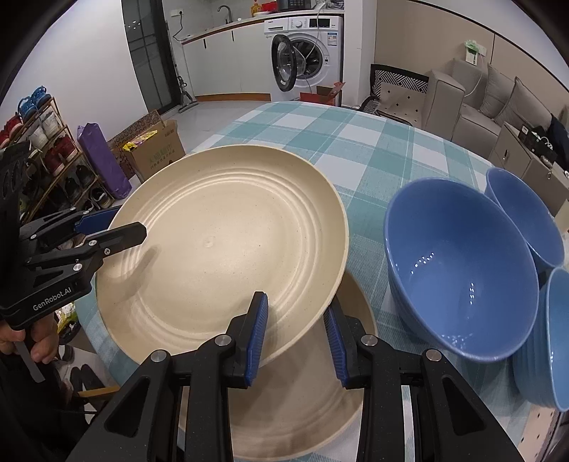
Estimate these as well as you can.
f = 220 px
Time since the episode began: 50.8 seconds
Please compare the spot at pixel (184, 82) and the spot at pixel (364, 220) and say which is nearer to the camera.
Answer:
the spot at pixel (364, 220)
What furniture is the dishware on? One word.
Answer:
Table
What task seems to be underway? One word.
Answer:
Stacking
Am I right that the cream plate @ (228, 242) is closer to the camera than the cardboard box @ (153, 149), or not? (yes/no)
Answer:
yes
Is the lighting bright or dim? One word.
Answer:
Bright
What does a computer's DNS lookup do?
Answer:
Turns domain names into IP addresses
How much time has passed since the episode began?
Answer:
50.8 seconds have passed since the episode began.
